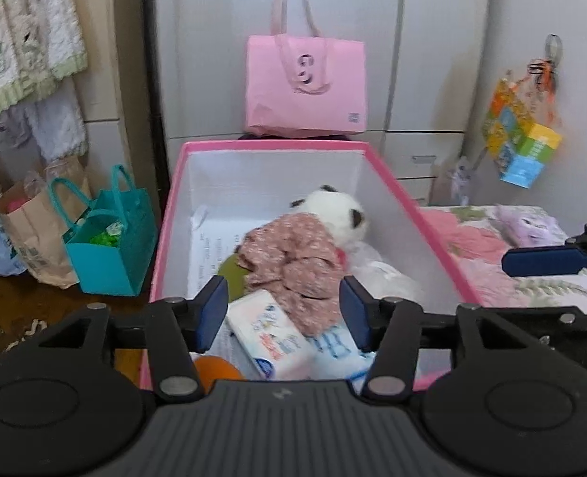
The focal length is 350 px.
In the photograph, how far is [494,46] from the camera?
913 mm

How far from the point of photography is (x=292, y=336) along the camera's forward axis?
0.261 m

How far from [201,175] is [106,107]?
0.852 metres

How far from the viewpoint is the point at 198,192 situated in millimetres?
387

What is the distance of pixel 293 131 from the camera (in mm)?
877

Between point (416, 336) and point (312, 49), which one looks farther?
point (312, 49)

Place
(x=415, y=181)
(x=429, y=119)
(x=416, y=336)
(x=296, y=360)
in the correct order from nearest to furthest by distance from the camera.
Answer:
1. (x=416, y=336)
2. (x=296, y=360)
3. (x=429, y=119)
4. (x=415, y=181)

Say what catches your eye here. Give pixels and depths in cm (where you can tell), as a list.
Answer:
- teal bag (110,239)
- pink floral cloth (295,259): 30.1 cm
- purple plush toy (528,223): 40.8 cm
- white plush panda (333,211): 34.7 cm
- pink storage box (388,224): 33.7 cm
- tissue pack (267,331): 26.5 cm

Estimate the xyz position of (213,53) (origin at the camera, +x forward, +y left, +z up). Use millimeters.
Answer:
(846, 214, 495)

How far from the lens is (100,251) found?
79.9 cm

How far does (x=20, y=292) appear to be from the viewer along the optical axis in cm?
102.9

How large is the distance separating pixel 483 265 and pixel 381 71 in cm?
77.8

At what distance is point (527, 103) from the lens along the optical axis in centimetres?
72.5

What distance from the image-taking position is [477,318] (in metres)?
0.087

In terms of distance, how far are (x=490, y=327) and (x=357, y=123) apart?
866 millimetres

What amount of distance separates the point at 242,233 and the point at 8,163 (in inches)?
47.31

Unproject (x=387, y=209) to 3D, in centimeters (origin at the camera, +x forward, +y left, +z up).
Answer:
(33.5, -9.2, 2.7)

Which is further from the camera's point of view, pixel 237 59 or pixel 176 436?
pixel 237 59
